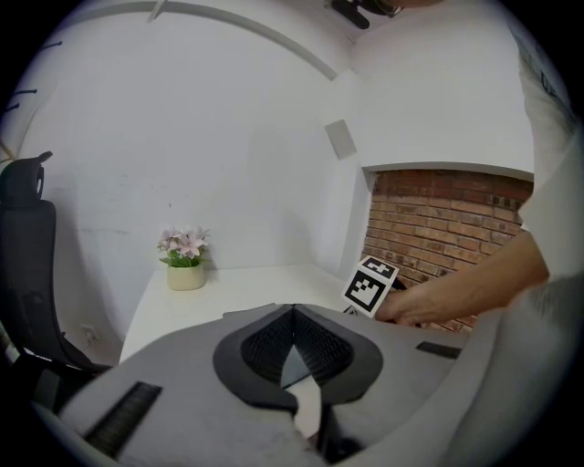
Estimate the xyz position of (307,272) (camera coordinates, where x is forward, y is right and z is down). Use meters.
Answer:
(0.748, 0.073, 0.218)

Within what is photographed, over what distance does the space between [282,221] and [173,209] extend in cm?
50.9

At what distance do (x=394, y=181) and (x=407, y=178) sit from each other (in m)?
0.09

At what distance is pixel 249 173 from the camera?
0.59 m

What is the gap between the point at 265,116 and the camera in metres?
0.57

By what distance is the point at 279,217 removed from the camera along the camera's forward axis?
2.368ft

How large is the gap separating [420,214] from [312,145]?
0.78 m

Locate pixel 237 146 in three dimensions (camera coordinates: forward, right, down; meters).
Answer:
(0.533, -0.252, -0.391)

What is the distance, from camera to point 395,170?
2.515 feet

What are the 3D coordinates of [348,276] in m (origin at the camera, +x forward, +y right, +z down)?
(0.926, 0.389, 0.314)

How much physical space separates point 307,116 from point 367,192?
64.9 centimetres

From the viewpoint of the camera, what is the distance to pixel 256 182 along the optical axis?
0.62 meters

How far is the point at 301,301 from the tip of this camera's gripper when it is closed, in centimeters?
40.0

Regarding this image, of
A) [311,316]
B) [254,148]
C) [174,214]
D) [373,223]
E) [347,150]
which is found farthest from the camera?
[373,223]

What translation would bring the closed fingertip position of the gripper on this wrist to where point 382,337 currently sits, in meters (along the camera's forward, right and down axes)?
(-0.062, 0.033, -0.004)

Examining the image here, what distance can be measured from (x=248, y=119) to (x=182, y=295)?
0.77 metres

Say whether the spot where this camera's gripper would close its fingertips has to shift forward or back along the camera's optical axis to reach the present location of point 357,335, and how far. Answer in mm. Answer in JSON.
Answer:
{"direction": "back", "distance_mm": 55}

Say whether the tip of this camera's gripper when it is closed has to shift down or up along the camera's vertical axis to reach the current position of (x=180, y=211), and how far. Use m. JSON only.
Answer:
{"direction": "up", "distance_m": 0.141}

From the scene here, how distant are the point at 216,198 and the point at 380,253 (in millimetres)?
996

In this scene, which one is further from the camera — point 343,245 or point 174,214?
point 343,245

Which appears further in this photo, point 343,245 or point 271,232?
point 343,245

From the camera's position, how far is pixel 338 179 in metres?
0.89

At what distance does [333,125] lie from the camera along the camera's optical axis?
73.0cm

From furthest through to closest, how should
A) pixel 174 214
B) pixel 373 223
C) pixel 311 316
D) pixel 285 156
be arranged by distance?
pixel 373 223 → pixel 285 156 → pixel 174 214 → pixel 311 316

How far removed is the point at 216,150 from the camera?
0.49 metres

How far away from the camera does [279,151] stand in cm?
65.3

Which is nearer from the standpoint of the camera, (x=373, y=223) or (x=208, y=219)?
(x=208, y=219)
